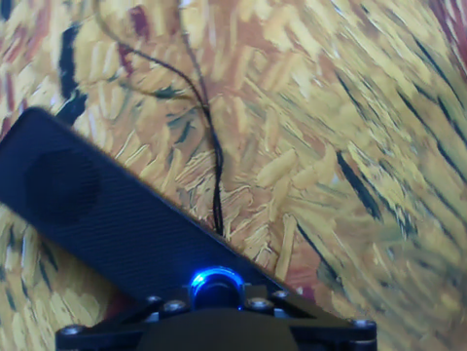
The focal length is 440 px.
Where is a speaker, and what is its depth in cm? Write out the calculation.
Pixel: (96, 211)
Edges: (100, 273), (157, 194)
Size in pixels = sqrt((157 - 100)**2 + (273 - 194)**2) = 97 px
Real size ~ 5.7 cm
Distance = focal length * real size / size in pixels = 440 * 5.7 / 97 = 25.9 cm
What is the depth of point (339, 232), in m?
0.337
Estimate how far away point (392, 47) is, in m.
0.349
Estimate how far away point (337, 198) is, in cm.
33.8
